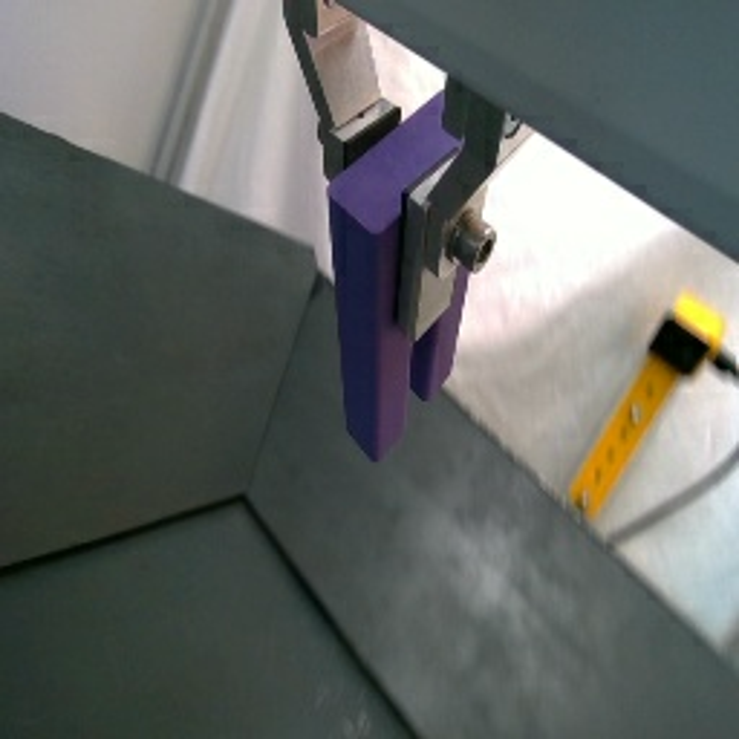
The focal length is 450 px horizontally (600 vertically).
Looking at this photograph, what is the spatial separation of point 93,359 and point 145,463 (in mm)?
68

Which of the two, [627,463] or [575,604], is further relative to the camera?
[627,463]

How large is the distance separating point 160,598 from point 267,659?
0.080 metres

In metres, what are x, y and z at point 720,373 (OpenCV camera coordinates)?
(0.317, 0.001, 0.395)

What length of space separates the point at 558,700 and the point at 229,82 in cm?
79.1

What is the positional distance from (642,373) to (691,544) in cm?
14.0

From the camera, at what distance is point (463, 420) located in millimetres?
454

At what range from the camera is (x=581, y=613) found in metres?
0.370

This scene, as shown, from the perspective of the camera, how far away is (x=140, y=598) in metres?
0.297

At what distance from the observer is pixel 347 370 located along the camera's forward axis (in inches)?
5.91

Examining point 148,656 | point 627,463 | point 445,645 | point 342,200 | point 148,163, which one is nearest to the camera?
point 342,200

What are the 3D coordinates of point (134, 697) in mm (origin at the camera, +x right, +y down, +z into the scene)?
(-128, 138, 253)

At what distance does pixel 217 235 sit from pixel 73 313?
0.148 m

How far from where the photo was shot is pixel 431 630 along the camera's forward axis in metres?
0.364

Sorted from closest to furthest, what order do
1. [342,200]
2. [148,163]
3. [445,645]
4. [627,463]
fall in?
[342,200], [445,645], [627,463], [148,163]

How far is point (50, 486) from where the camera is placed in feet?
0.916

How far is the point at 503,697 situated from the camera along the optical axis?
0.342m

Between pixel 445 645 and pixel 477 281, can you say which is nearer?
pixel 445 645

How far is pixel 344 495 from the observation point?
41.9cm

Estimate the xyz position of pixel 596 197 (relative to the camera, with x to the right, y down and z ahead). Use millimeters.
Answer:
(246, -137, 469)

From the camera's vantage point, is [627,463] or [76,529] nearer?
[76,529]

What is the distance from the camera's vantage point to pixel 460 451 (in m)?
0.438

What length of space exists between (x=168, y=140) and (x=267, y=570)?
0.648 metres
